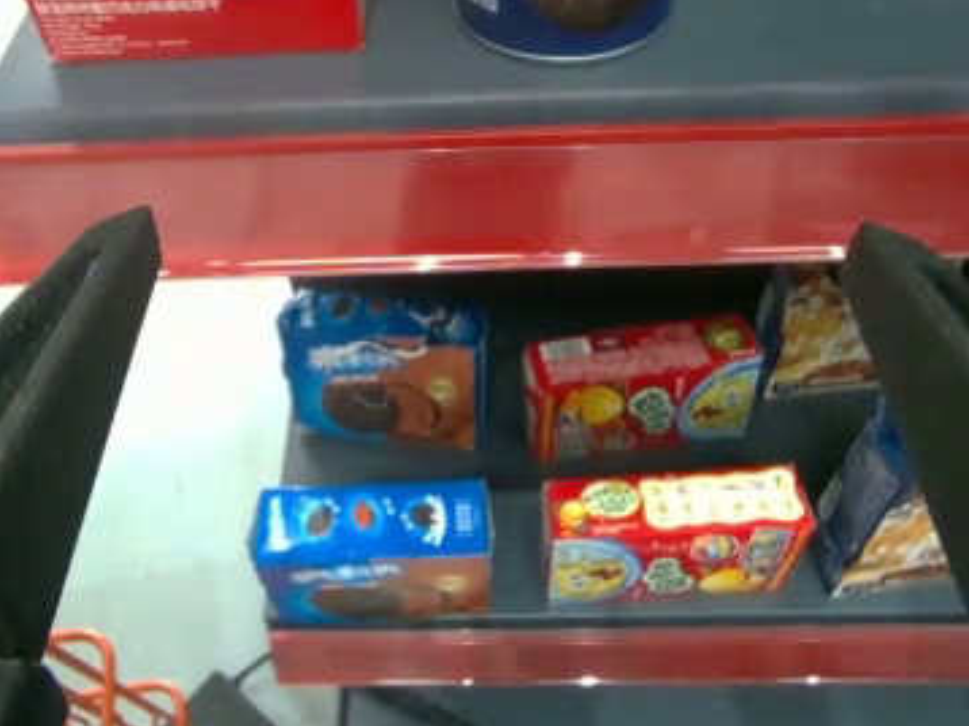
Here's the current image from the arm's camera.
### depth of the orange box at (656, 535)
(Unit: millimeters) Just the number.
459

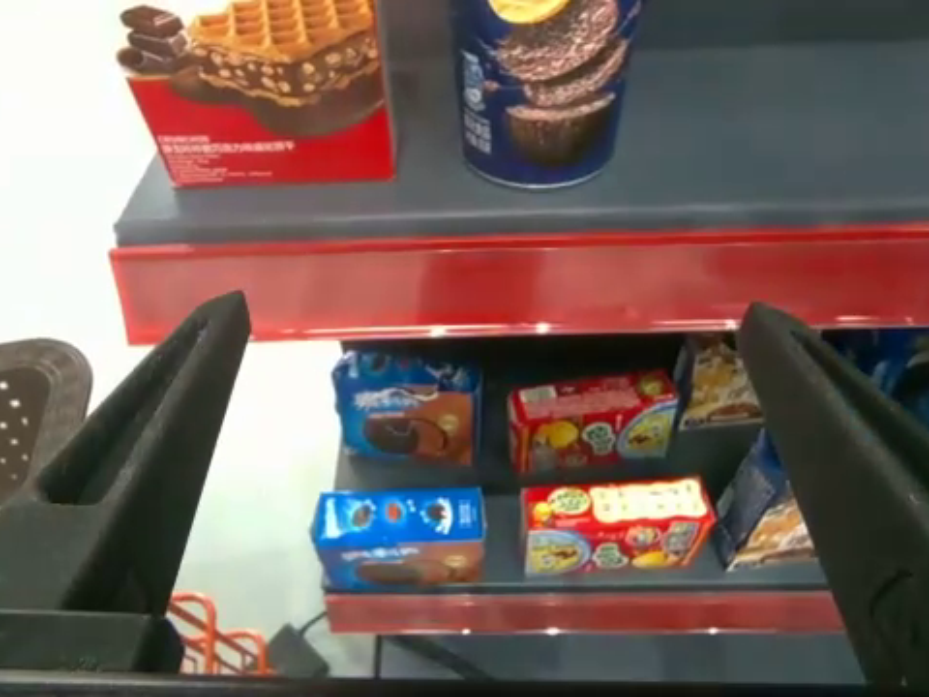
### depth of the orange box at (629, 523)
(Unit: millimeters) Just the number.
460

